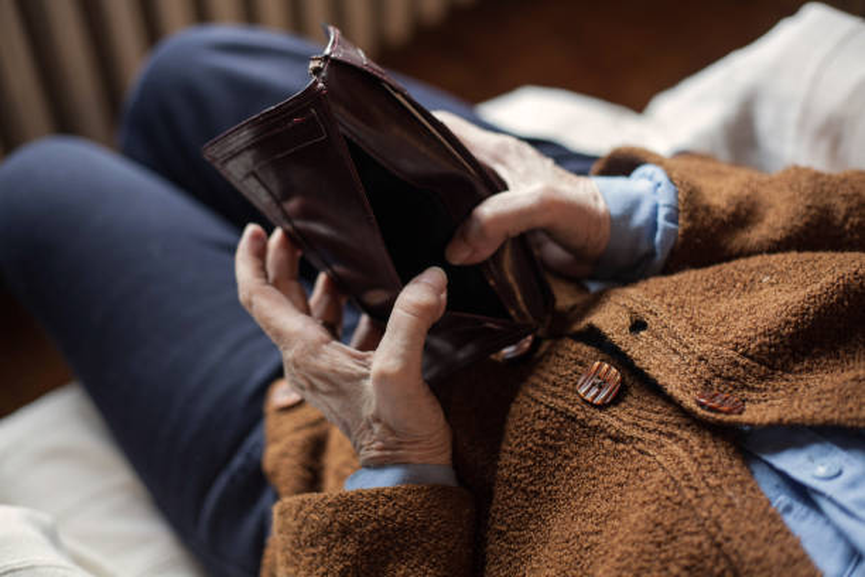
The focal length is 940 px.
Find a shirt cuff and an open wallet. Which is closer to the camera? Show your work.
Shirt cuff: at (638, 224), depth ≈ 43.1 cm
Open wallet: at (382, 202), depth ≈ 38.8 cm
Comparison: 38.8 < 43.1
Closer to the camera: open wallet
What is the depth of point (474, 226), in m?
0.39
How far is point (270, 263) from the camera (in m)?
0.44
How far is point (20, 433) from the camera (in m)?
0.50
